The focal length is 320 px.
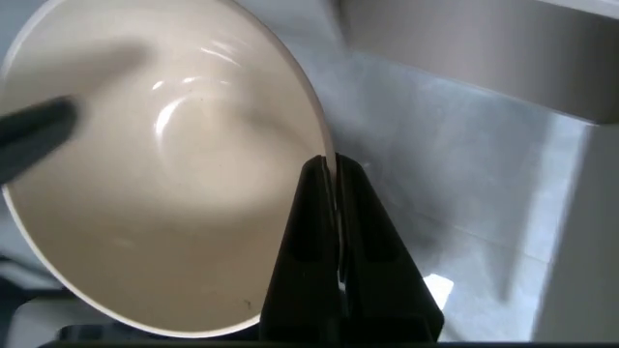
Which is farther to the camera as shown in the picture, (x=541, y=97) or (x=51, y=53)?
(x=541, y=97)

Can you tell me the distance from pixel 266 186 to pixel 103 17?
0.339 feet

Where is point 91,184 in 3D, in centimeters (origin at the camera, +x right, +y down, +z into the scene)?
(-11.6, 0.6, 16.7)

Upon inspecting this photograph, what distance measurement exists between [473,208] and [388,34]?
36.9 centimetres

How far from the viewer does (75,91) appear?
15.0cm

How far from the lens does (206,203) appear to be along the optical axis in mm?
180

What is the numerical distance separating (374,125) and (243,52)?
53.1 centimetres

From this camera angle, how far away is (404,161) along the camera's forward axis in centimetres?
63.7

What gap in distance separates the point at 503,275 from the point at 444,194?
0.187 m

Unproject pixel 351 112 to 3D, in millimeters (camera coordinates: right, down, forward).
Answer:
(87, -126, 655)

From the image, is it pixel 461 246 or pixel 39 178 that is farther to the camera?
pixel 461 246

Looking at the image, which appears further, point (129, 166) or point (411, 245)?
point (411, 245)

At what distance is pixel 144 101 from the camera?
0.553 feet

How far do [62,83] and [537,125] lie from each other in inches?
26.86

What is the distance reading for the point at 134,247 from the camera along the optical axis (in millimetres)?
168

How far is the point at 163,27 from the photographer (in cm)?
14.1

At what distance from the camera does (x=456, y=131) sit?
60.8cm

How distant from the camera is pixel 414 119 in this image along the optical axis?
626 millimetres

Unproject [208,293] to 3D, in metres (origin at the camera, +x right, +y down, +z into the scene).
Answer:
(-0.049, 0.058, 0.152)

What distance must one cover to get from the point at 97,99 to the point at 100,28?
0.038 metres

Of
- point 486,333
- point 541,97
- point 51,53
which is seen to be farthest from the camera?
point 486,333

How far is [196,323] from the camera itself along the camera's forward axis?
139mm

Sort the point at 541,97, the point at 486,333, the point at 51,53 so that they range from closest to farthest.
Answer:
1. the point at 51,53
2. the point at 541,97
3. the point at 486,333
